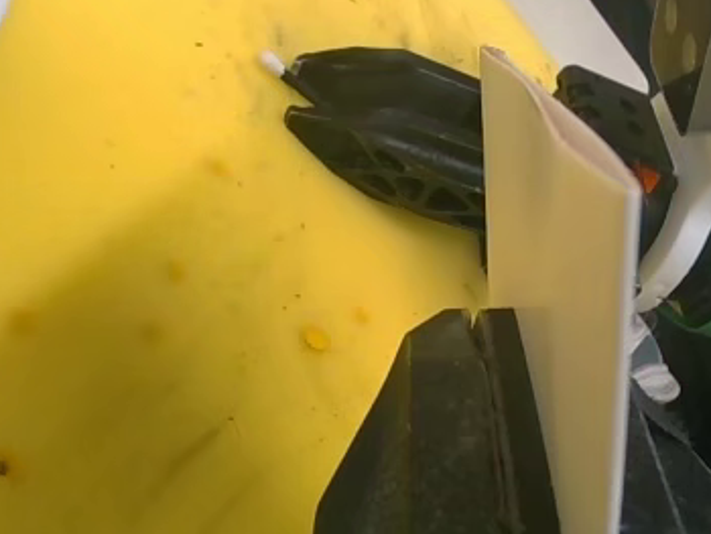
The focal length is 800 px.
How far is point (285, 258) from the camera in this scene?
0.179 m

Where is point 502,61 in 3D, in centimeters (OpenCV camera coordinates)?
(1.8, -2.5, 9.7)

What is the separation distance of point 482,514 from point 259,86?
15.8 cm

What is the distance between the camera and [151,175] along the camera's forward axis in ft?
0.530

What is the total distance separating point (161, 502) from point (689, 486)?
89 mm

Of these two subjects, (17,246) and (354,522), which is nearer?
(354,522)

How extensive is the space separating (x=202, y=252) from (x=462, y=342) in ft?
0.300

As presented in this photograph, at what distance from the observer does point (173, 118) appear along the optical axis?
0.575ft

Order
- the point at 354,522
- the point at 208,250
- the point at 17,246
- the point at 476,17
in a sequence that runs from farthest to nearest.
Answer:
1. the point at 476,17
2. the point at 208,250
3. the point at 17,246
4. the point at 354,522

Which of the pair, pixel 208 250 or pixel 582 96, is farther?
pixel 582 96

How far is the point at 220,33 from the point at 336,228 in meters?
0.056

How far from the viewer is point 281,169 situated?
192mm

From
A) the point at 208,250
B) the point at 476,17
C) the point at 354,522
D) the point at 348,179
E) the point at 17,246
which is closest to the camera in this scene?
the point at 354,522

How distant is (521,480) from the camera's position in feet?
0.206

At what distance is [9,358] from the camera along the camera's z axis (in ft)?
0.401

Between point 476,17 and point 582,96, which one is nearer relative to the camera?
point 582,96

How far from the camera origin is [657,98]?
217mm

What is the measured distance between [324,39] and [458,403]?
184 millimetres

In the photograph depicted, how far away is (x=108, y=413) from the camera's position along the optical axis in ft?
0.422

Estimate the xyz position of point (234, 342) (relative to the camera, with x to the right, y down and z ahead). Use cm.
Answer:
(-2.3, 1.4, 15.6)

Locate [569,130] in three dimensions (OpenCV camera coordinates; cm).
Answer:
(1.8, -1.1, 6.5)

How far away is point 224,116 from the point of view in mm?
187

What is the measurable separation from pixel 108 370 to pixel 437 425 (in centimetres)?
8.0
